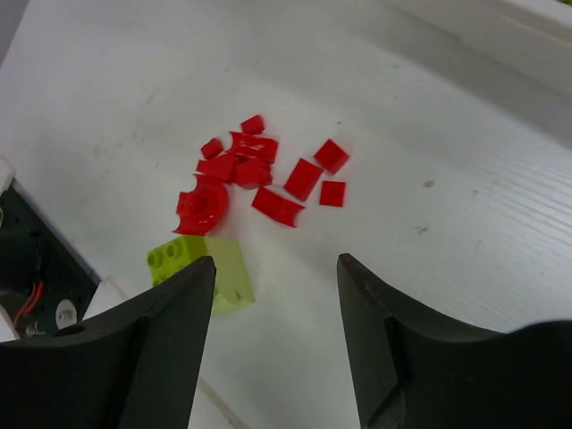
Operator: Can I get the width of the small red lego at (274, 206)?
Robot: approx. 1.5 centimetres
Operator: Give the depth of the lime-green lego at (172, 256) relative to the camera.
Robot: approx. 20.7 centimetres
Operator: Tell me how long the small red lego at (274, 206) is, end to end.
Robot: approx. 3.1 centimetres
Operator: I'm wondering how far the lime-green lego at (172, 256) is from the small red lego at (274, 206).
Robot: approx. 7.1 centimetres
